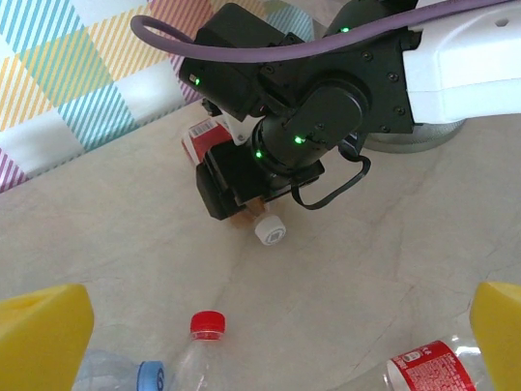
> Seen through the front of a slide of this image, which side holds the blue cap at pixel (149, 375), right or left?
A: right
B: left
B
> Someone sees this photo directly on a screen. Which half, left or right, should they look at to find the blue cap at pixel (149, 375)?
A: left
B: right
A
